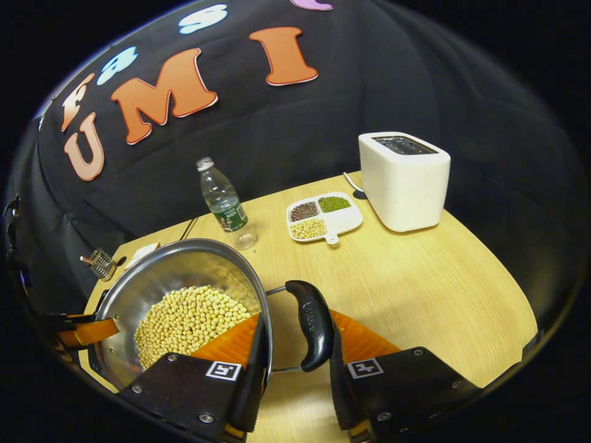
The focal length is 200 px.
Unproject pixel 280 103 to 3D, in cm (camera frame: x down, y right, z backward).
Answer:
(-40.7, -4.3, -49.6)

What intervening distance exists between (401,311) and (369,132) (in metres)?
0.628

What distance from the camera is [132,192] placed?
22.52 inches

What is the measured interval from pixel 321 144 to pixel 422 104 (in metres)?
0.479

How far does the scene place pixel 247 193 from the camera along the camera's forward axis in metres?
0.678

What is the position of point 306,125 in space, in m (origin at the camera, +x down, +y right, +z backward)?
(-0.345, 0.038, -0.557)

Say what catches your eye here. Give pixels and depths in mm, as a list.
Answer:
- wooden bench (419, 288): 245 mm

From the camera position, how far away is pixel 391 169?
26.9 cm

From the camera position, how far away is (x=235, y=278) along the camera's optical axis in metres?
0.193

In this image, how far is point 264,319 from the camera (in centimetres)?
11.5

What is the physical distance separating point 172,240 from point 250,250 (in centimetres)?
31.3

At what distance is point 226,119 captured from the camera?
498 mm

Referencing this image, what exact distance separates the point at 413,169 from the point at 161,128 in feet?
2.281

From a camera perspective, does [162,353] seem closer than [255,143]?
Yes

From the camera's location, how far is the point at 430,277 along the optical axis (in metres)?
0.254

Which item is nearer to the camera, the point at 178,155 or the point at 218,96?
the point at 218,96

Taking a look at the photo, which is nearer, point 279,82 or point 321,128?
point 279,82

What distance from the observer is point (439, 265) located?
26.4 cm
